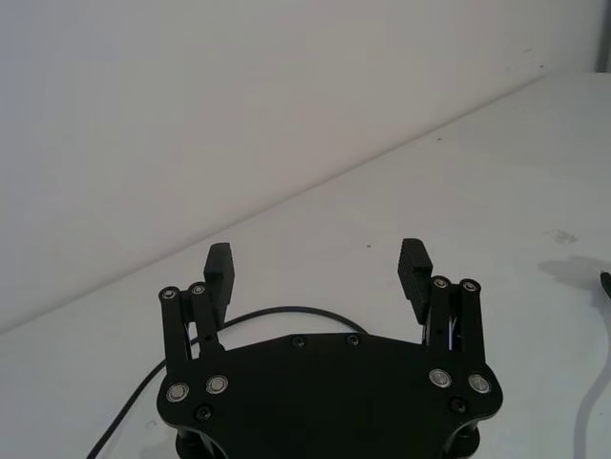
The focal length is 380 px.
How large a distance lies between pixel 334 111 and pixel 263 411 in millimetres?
521

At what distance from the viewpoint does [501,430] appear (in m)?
0.267

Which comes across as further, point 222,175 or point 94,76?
point 222,175

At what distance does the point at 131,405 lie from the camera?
0.352m

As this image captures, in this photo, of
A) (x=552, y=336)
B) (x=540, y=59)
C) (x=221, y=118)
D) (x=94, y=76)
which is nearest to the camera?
(x=552, y=336)

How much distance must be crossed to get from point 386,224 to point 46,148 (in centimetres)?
40.2

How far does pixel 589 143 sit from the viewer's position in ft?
1.801

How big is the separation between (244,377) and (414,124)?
64.1 cm

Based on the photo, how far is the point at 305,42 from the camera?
505mm

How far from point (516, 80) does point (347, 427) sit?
0.874m

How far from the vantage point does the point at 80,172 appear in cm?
41.4

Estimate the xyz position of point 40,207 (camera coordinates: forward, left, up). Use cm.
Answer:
(40.4, 28.6, 2.6)

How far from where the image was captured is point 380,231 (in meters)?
0.488

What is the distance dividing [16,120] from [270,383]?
41.2 centimetres

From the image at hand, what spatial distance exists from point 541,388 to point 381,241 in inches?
9.14

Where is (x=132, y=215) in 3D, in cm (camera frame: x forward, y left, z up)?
(45.6, 21.0, 1.9)

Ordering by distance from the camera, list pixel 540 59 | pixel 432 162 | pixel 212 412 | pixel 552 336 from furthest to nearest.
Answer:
pixel 540 59, pixel 432 162, pixel 552 336, pixel 212 412

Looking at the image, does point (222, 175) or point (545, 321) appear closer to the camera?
point (545, 321)

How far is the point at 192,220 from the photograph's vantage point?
0.499 meters

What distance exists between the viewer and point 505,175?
54.0 centimetres

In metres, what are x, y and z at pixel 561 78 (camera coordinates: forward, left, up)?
(0.788, -0.545, 0.322)

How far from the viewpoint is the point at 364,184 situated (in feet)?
1.948

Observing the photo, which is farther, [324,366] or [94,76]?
[94,76]
